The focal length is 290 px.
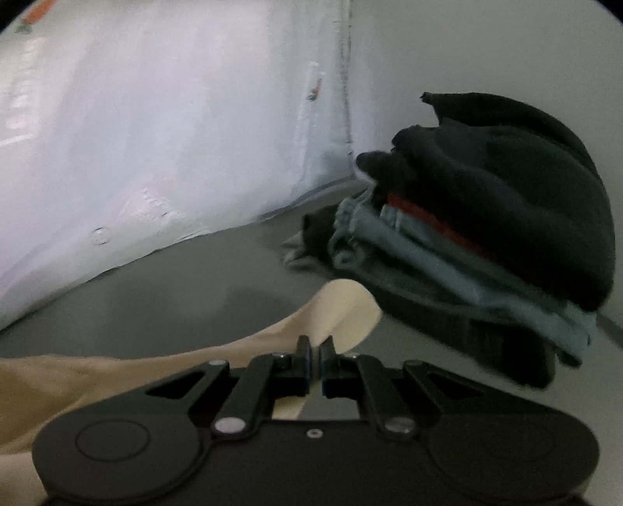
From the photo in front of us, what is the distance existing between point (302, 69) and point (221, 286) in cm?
35.4

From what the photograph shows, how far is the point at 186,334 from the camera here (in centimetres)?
28.5

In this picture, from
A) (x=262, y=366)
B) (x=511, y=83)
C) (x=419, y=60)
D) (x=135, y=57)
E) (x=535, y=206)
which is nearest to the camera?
(x=262, y=366)

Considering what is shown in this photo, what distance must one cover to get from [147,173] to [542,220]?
46.9 centimetres

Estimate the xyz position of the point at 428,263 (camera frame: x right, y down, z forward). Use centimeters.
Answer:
(9.0, -0.8, 23.0)

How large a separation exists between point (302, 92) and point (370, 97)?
13.4cm

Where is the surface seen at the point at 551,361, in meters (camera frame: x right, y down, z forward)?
(0.220, 0.084, 0.202)

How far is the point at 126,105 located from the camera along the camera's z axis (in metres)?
0.269

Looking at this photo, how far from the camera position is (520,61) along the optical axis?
265 millimetres

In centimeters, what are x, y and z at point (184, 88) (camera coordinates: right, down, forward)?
(-18.4, -25.2, 30.8)

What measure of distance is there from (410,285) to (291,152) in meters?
0.308

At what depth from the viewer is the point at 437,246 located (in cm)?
22.5

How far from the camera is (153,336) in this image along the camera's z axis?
0.917 ft

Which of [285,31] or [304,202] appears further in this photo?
[304,202]

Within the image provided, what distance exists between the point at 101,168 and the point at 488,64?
1.914 feet

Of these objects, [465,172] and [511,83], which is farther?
[511,83]

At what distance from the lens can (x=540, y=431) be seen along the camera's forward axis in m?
0.044

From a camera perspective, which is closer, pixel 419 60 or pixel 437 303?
pixel 437 303

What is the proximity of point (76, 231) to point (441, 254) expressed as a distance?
0.472 m

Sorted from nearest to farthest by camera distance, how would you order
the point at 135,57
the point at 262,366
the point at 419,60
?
the point at 262,366, the point at 135,57, the point at 419,60

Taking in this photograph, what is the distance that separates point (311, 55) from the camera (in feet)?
1.229

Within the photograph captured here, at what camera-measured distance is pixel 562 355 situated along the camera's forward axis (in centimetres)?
20.5

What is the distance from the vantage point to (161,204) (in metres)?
0.396
